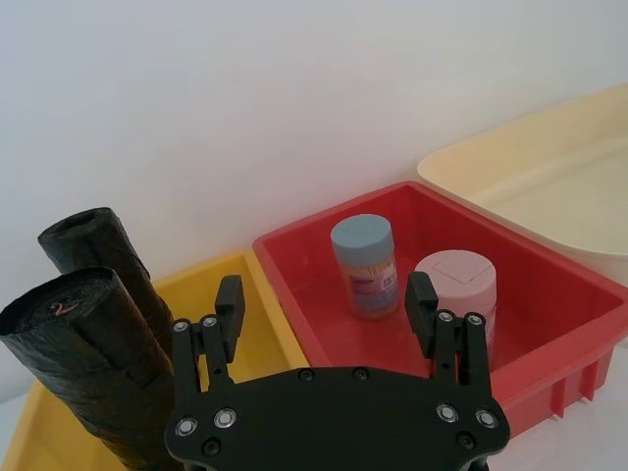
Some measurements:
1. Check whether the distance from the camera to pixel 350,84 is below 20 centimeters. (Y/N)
N
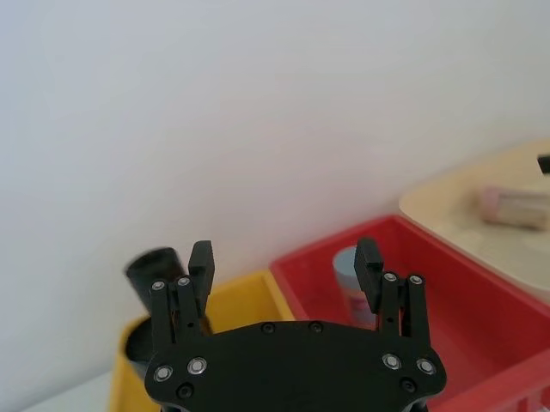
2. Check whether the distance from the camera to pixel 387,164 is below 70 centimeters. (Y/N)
Y
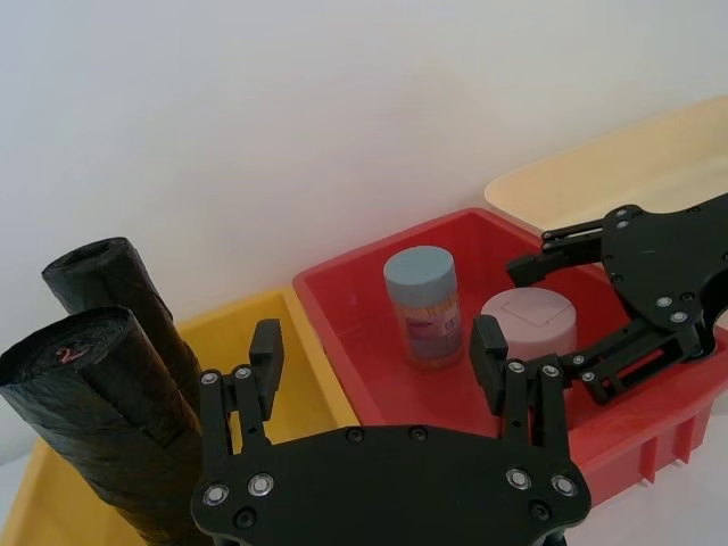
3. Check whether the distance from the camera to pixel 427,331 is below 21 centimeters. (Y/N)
N
